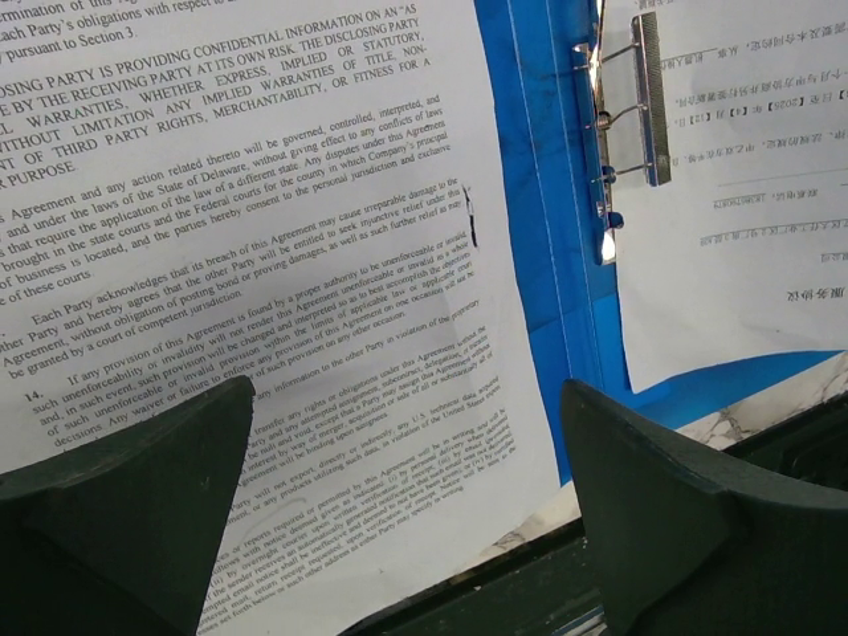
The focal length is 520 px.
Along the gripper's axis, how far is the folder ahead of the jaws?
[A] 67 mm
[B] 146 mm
[B]
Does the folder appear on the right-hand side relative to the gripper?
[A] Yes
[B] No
[A]
